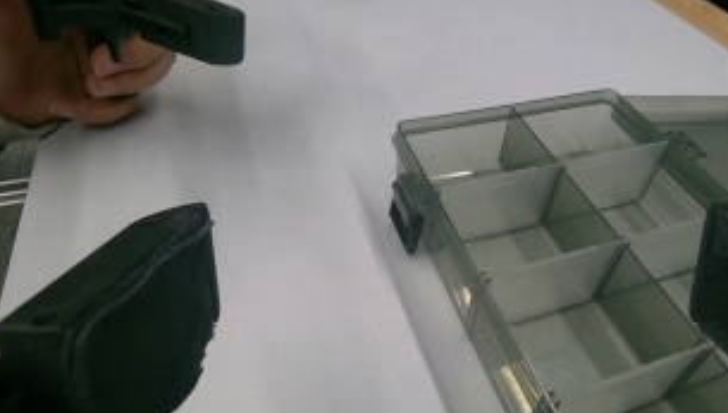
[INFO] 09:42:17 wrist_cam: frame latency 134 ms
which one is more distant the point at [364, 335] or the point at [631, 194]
The point at [631, 194]
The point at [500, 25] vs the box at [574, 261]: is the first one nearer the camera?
No
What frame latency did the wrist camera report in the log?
134 ms
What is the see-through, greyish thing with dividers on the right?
It is an open plastic organizer box with several compartments.
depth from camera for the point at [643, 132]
26.0 cm
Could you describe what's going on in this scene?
An open, see-through compartment box sits on a white surface, and the compartments in view look empty. A hand holding a black device is at the upper left, and dark gripper fingers reach in from the left and right edges.
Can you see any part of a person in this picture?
Yes, a person's hand is visible in the upper left corner.
